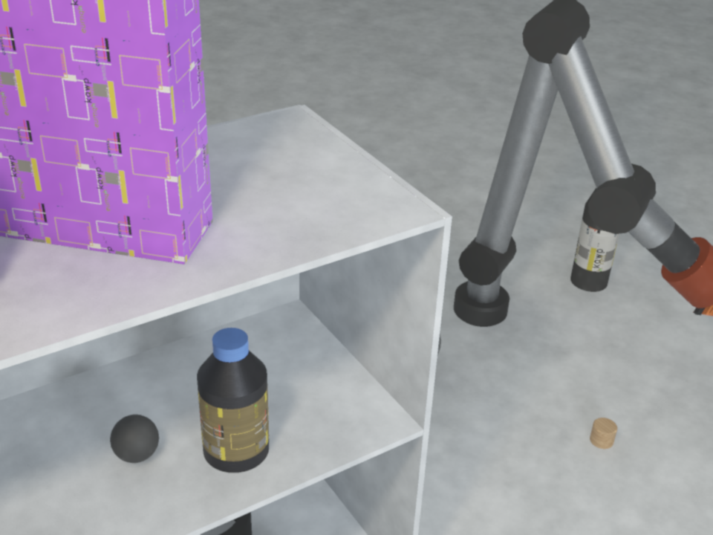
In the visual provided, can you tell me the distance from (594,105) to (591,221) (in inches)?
13.28

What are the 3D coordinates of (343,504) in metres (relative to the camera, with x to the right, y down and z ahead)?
(-0.015, 0.281, 1.111)

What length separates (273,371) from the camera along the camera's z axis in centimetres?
94.9

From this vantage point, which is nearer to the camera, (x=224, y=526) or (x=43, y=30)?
(x=43, y=30)

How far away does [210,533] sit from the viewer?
107.0cm

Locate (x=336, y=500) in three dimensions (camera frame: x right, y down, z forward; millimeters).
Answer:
(-24, 277, 1116)

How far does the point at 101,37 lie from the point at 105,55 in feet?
0.04

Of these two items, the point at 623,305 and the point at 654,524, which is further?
the point at 623,305

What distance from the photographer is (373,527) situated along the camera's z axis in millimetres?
1054

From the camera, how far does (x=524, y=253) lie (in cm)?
158.2

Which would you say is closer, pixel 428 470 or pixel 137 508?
pixel 137 508

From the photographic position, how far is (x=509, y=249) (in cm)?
137.4

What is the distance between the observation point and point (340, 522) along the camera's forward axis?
3.572 feet

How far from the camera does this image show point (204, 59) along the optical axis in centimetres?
222.6

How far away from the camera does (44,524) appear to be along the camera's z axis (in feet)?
2.56

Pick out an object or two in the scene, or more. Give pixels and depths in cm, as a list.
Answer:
- ball (134, 438): 81.5 cm
- bottle (233, 404): 78.8 cm

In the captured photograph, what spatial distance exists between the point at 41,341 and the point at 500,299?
2.972 feet

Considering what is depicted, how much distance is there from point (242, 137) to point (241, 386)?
9.08 inches
